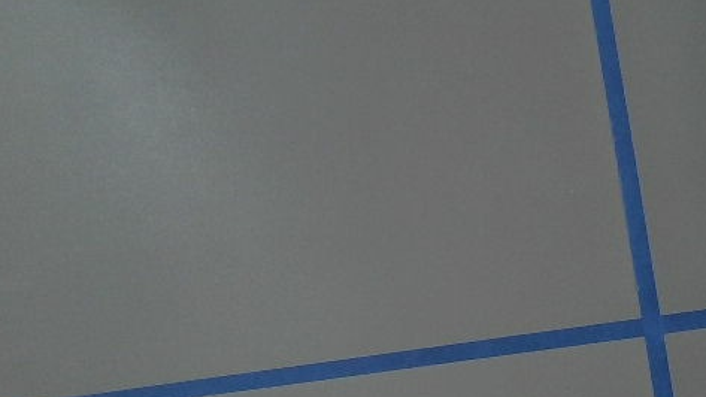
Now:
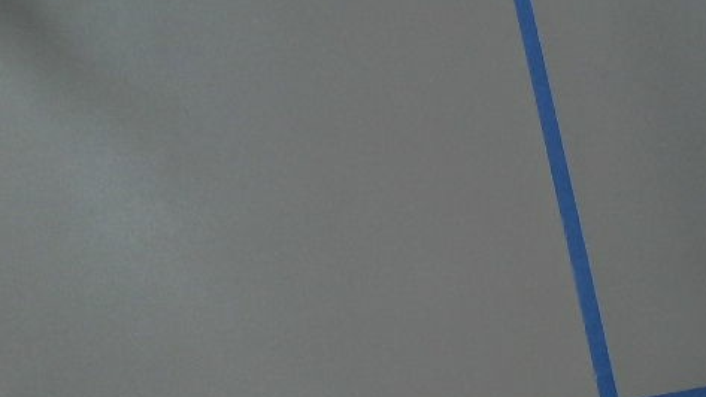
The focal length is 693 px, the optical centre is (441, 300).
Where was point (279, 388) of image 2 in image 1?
[309, 289]
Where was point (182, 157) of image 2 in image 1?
[207, 42]
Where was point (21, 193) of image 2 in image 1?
[38, 76]
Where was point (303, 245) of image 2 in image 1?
[335, 140]
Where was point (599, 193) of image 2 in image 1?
[652, 94]
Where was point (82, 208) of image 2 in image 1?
[102, 94]
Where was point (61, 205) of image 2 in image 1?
[80, 90]
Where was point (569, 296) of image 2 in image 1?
[614, 203]
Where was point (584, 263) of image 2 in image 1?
[632, 169]
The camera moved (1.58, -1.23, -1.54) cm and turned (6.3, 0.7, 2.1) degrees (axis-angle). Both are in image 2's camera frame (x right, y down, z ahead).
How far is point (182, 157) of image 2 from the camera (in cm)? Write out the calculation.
In image 1: (207, 42)
Lens distortion: small
Without the rotation = (207, 42) rotated by (-6.3, -0.7, -2.1) degrees = (198, 133)
Parallax in y = 133 − 157 = -24 px
Pixels from centre = 133 − 300 = -167 px
Depth = (focal length × move down − pixels from centre × move ahead) / parallax = (693 × (-1.23) − (-167) × (-1.54)) / (-24) = (-852.39 − 257.18) / (-24) = -1109.57 / (-24) = 46.2 cm
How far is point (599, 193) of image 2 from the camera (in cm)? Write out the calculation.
In image 1: (652, 94)
Lens distortion: small
Without the rotation = (652, 94) rotated by (-6.3, -0.7, -2.1) degrees = (631, 168)
Parallax in x = 631 − 599 = 32 px
Pixels from centre = 631 − 441 = 190 px
Depth = (focal length × move right − pixels from centre × move ahead) / parallax = (693 × 1.58 − 190 × (-1.54)) / 32 = (1094.94 − (-292.6)) / 32 = 1387.54 / 32 = 43.4 cm
